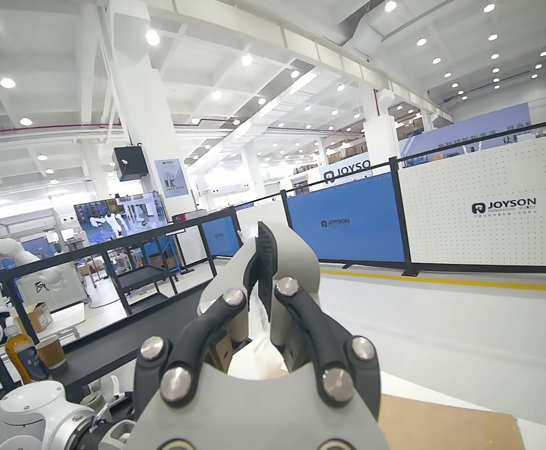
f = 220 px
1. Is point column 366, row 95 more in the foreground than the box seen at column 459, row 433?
no
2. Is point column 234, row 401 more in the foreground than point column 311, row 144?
yes
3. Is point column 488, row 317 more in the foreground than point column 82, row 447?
no
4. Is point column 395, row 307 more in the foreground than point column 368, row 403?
no
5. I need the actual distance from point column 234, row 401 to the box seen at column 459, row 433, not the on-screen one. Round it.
roughly 31 centimetres
